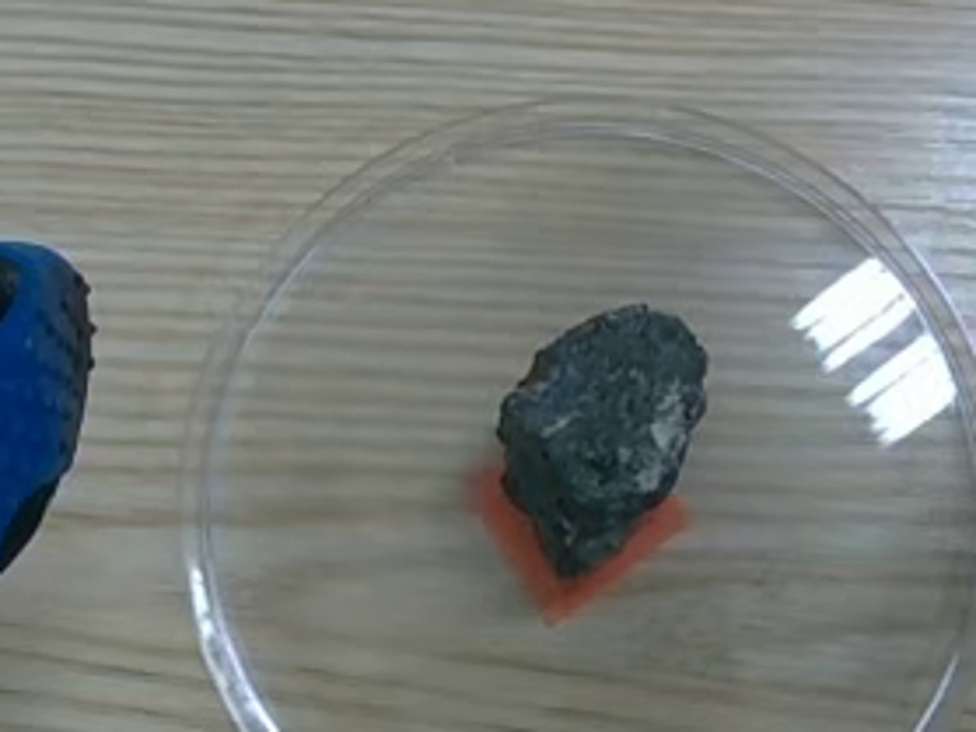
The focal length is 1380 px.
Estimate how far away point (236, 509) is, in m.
0.169
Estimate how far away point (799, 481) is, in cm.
16.4
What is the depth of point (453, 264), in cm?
17.5
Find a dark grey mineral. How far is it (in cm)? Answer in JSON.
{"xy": [599, 422], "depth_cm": 14.7}
